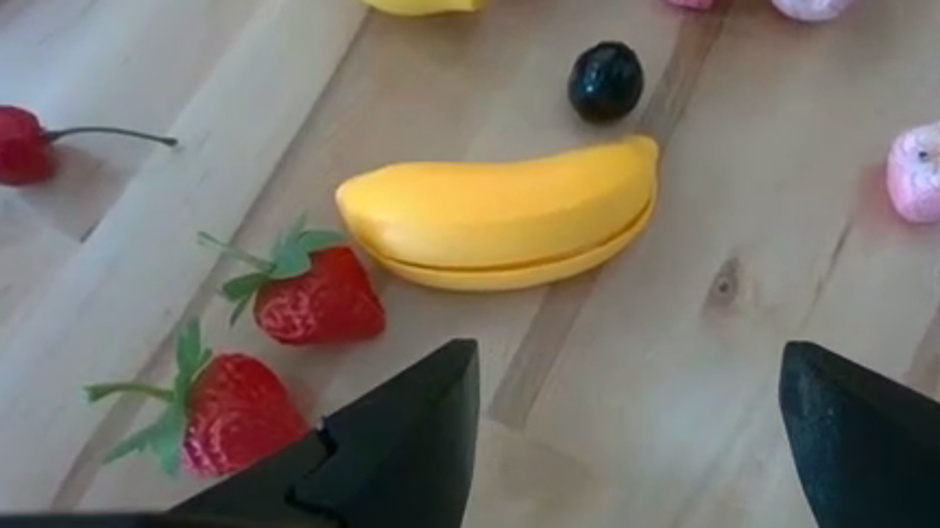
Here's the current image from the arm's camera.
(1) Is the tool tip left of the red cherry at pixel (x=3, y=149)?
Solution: Nope.
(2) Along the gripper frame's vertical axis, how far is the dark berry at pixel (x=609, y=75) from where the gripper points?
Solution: Up by 31 mm.
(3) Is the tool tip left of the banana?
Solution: Nope.
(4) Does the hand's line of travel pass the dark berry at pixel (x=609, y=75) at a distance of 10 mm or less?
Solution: Nope.
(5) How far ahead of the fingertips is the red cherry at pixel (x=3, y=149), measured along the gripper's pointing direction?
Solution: About 102 mm.
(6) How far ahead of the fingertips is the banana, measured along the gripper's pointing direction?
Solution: About 83 mm.
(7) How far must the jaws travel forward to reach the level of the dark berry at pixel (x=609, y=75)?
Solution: About 124 mm.
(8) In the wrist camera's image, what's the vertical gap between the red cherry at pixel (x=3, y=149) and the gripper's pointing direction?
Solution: Up by 13 mm.
